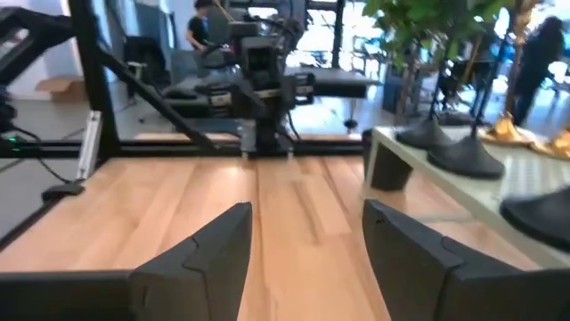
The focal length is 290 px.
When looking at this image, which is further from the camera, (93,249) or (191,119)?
(191,119)

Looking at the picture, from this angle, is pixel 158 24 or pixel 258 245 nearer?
pixel 258 245

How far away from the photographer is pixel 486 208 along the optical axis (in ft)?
0.700

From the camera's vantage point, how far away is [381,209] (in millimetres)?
94

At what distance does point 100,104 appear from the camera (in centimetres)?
61.1

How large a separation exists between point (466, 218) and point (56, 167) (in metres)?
0.812

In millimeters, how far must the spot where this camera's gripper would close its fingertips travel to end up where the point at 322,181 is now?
482

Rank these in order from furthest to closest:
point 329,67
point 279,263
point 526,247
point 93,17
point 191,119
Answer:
point 329,67, point 191,119, point 93,17, point 279,263, point 526,247

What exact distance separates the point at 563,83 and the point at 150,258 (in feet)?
21.484

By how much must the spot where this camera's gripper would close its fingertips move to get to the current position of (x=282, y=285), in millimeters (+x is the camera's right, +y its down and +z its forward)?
(-10, 124, 224)

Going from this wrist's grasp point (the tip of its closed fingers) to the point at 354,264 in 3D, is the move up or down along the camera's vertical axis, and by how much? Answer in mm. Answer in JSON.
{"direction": "down", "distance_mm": 112}

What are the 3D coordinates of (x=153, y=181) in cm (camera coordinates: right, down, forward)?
(-25.0, 3.7, 56.1)

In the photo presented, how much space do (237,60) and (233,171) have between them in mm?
231

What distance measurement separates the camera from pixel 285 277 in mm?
344

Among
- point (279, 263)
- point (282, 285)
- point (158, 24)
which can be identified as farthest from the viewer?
point (158, 24)

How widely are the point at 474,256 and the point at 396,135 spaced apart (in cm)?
31.0

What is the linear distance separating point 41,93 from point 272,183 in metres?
5.678

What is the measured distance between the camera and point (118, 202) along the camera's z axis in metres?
0.484

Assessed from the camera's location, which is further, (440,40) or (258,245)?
(440,40)

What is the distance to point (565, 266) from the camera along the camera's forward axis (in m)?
0.161

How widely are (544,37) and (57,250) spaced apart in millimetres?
5089

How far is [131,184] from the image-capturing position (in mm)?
546

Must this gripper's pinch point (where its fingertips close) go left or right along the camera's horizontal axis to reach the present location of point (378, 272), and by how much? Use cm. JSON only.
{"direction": "right", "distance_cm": 2.0}

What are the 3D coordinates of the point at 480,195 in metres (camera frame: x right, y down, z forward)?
(0.161, 0.027, 0.233)

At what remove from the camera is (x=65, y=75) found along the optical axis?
4.701m

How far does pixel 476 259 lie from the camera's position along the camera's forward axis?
0.064m

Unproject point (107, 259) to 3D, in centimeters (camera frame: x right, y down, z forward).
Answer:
(-22.0, 12.2, 36.0)
